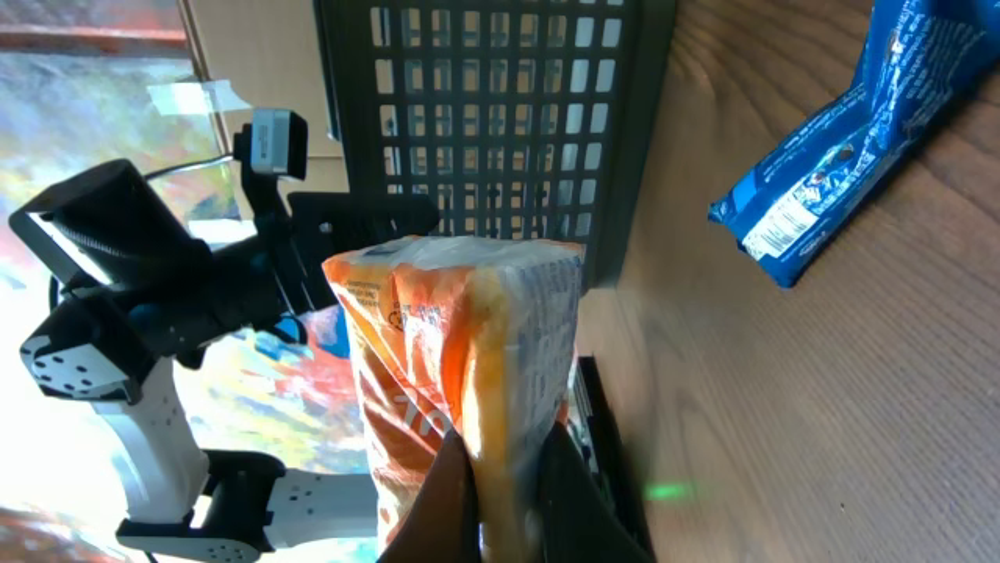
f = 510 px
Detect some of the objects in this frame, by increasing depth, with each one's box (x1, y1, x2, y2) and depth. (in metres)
- blue snack packet: [709, 0, 1000, 288], 0.153 m
- black plastic basket: [316, 0, 673, 286], 0.430 m

